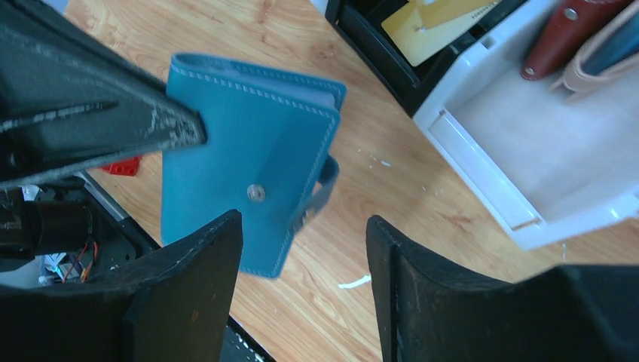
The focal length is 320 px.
Operator: Looking from the gripper camera, is the dark red wallet or the card holder at pixel (269,108) the one closer to the fingertips?
Robot: The card holder.
Operator: Would moving the white bin at pixel (539,151) left or right bring it to the horizontal centre of the image?
Robot: Left.
Operator: For moving the white bin at pixel (539,151) to the dark red wallet, state the direction in the image: up or down.
Robot: Up.
Operator: If the robot picked up the white bin at pixel (539,151) and set it down at the card holder at pixel (269,108), would the object move farther from the camera or closer to the camera?
Robot: Closer.
